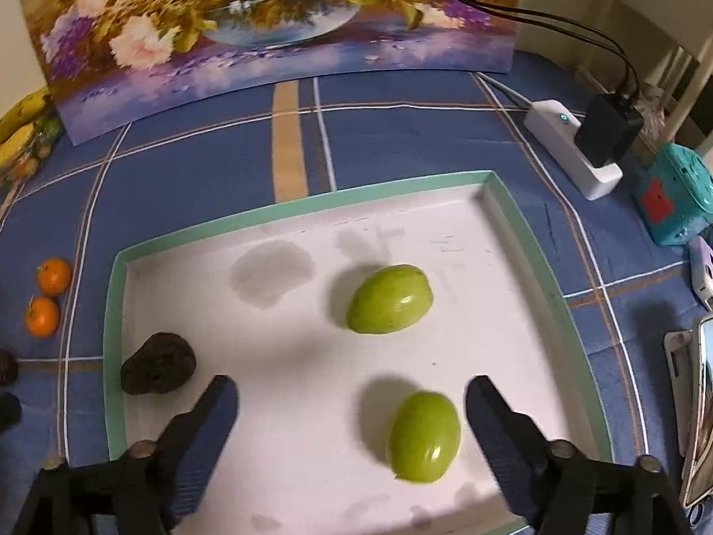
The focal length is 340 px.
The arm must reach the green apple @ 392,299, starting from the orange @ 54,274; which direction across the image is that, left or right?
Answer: right
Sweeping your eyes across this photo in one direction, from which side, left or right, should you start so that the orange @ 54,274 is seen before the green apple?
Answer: left
